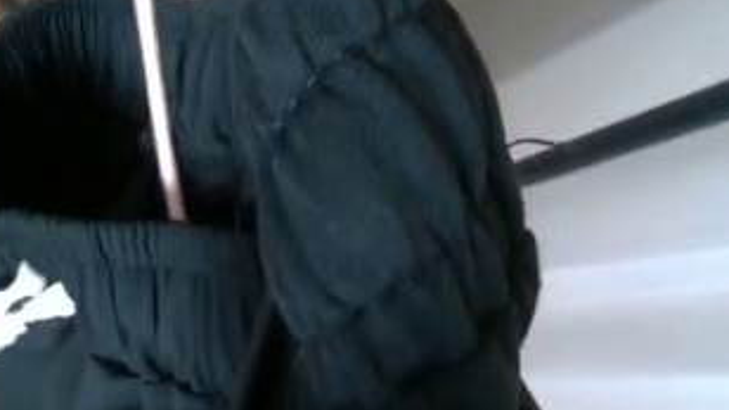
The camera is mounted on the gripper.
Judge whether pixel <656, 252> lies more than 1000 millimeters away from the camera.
No
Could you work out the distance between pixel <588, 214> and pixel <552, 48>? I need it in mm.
It comes to 204 millimeters.
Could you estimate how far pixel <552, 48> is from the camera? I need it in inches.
About 32.7 inches from the camera.
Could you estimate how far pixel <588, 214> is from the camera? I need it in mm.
Looks like 916 millimeters.
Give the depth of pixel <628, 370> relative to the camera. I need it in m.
About 1.009 meters.
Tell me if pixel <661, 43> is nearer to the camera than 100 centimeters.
Yes
